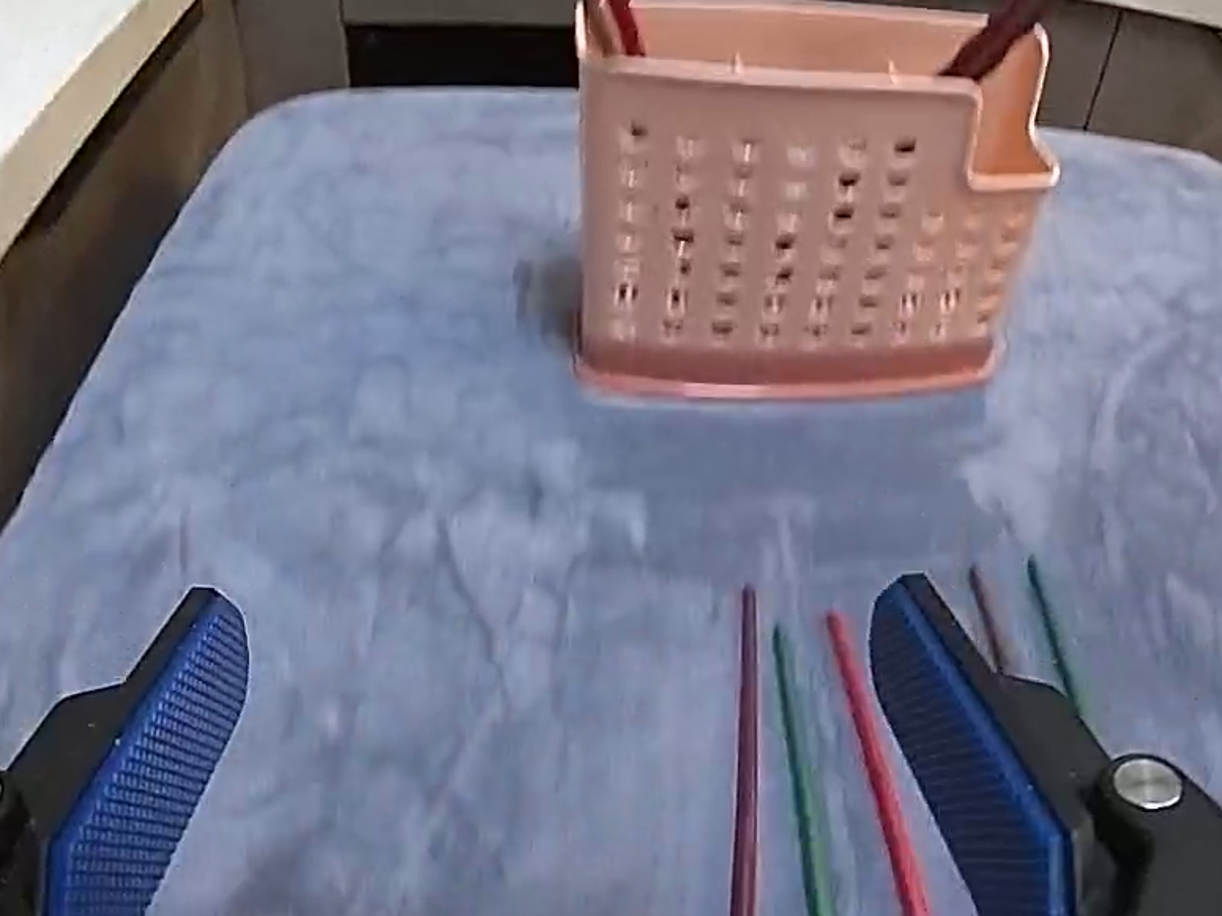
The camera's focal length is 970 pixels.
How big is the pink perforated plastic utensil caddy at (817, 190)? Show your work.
Actual size: about 15.8 cm
Endpoints: (817, 3), (817, 396)
Size in pixels = 396 - 3 = 393 px
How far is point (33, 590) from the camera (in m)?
0.311
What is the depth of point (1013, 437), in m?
0.373
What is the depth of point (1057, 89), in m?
0.822
